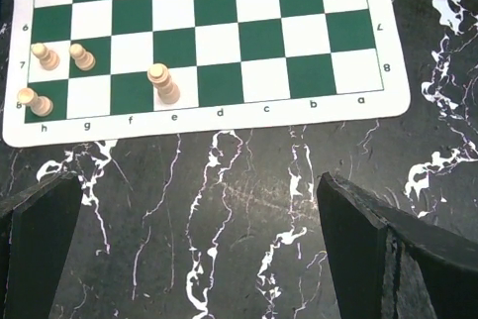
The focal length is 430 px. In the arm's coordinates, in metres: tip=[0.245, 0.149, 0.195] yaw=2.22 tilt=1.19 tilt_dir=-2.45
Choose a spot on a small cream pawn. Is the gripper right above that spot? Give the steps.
Small cream pawn: pixel (41, 105)
Going straight down, the gripper lands at: (235, 229)
Gap right in the picture ≈ -0.155 m
Gap up in the picture ≈ 0.101 m
Picture right, in the arm's axes = (cos(yaw), sin(yaw)) = (cos(2.22), sin(2.22)) = (-0.605, 0.797)
Picture up, in the arm's axes = (-sin(yaw), cos(yaw)) = (-0.797, -0.605)
Move = gap right · picture right + gap up · picture up = -0.155 · (-0.605, 0.797) + 0.101 · (-0.797, -0.605) = (0.013, -0.185) m
Target = tip + move = (0.245, 0.149) + (0.013, -0.185) = (0.258, -0.036) m
Length of the move = √(0.013² + (-0.185)²) = 0.185 m
Lined up (within 0.02 m)? 0.185 ≥ 0.02, so no
